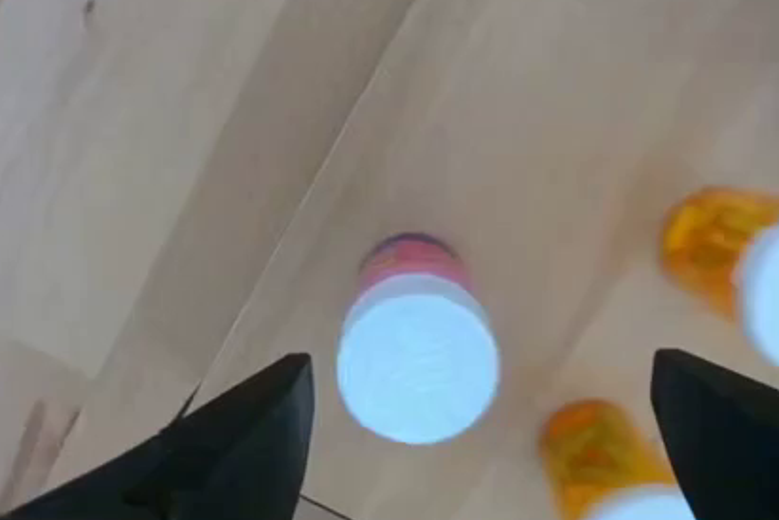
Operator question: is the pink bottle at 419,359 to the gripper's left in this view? Yes.
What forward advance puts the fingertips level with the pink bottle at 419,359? Roughly 3.5 cm ahead of the tips.
